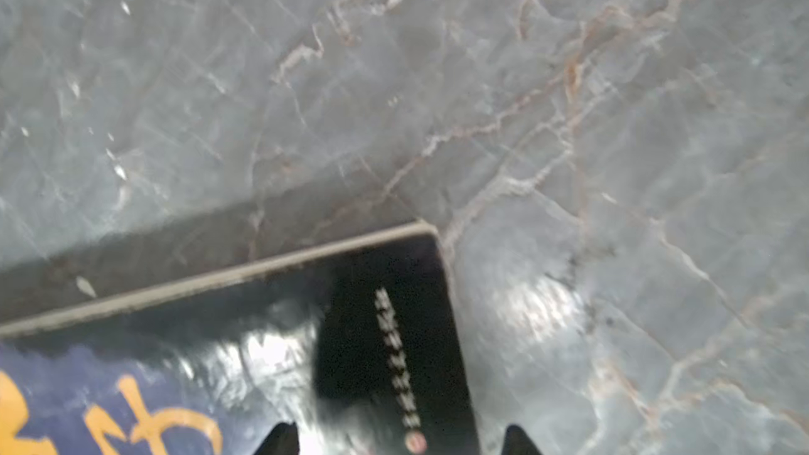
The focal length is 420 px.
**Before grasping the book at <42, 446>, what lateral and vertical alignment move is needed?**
left by 96mm and down by 16mm

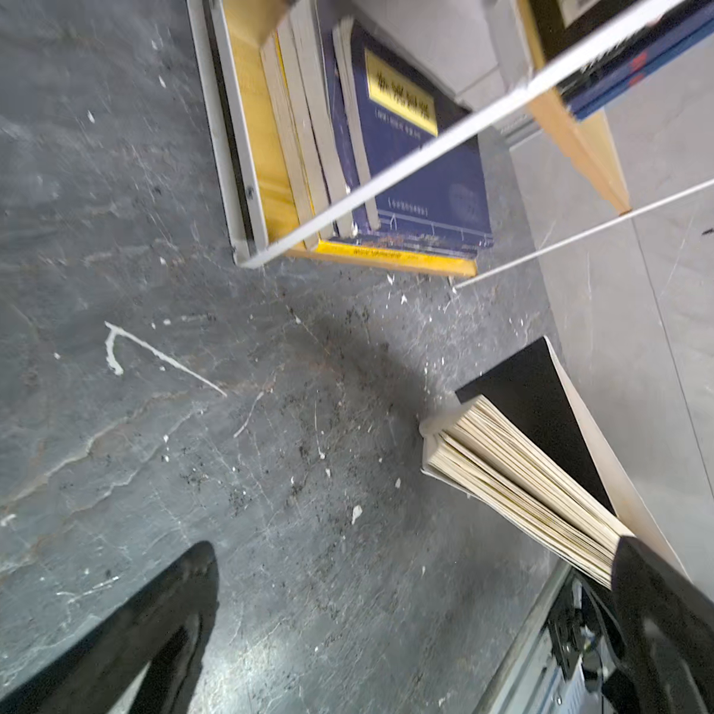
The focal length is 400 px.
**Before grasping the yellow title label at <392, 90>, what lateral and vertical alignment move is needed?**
left by 17mm and up by 109mm

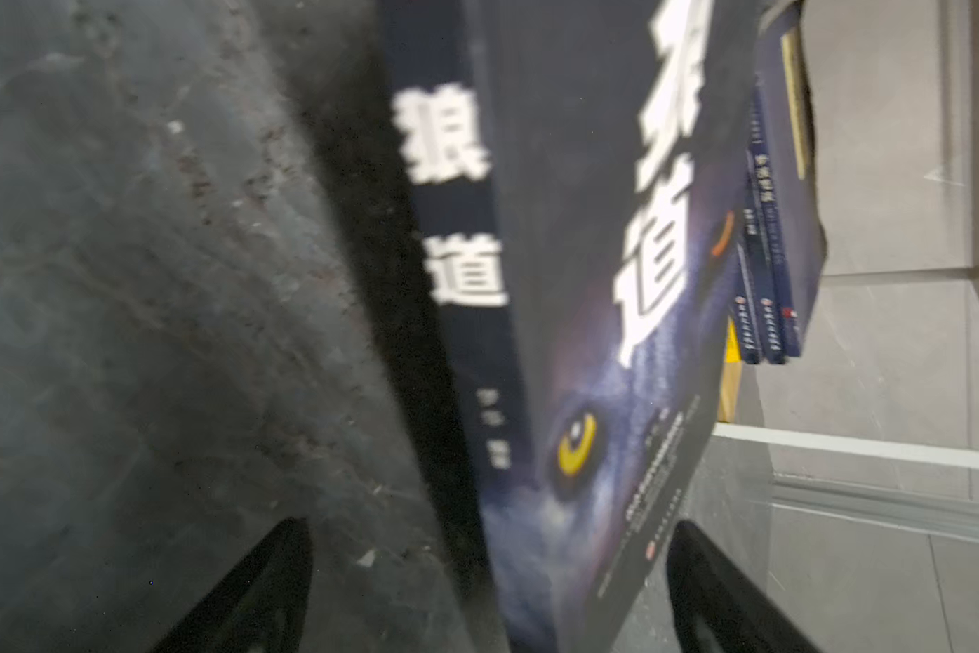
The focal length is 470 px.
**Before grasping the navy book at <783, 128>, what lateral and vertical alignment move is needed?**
right by 167mm and up by 35mm

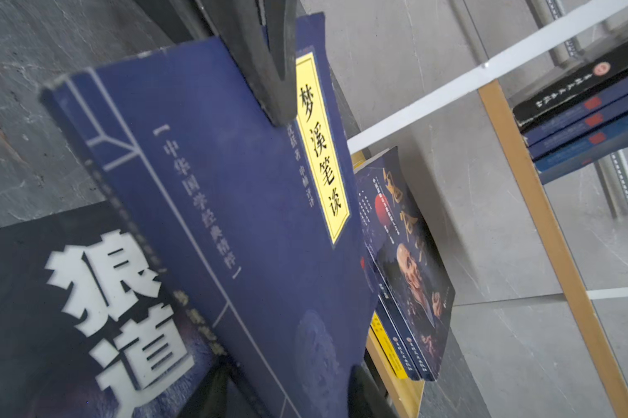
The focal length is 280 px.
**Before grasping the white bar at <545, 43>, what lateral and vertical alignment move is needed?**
right by 140mm and up by 100mm

